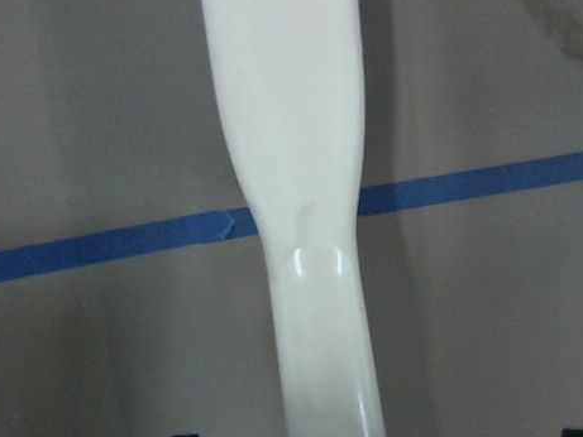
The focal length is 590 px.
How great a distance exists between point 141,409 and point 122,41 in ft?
0.405

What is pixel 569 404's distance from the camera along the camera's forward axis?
0.693 ft

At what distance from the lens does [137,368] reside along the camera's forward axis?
20.3 cm

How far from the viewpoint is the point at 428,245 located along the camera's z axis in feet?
0.668

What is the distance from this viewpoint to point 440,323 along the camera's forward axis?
0.677 ft

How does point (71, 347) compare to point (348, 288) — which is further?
point (71, 347)

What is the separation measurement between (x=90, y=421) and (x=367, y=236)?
0.376 feet

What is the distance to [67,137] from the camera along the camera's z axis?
0.195 meters

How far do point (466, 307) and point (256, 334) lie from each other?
0.247 ft

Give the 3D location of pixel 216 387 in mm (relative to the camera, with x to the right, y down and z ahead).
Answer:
(-26, 59, 205)

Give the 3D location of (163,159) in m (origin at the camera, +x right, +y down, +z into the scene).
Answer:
(-0.042, -0.019, 0.197)

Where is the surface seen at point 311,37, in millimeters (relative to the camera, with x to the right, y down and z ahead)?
(5, -43, 141)

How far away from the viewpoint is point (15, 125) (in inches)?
7.65

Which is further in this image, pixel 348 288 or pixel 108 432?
pixel 108 432

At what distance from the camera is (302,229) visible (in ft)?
0.468

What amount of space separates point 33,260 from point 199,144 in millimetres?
66

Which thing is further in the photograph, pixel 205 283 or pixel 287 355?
pixel 205 283

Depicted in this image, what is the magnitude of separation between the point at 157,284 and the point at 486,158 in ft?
0.397

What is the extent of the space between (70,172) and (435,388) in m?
0.146

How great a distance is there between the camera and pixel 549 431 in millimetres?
212

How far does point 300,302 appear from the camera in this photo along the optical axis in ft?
0.465
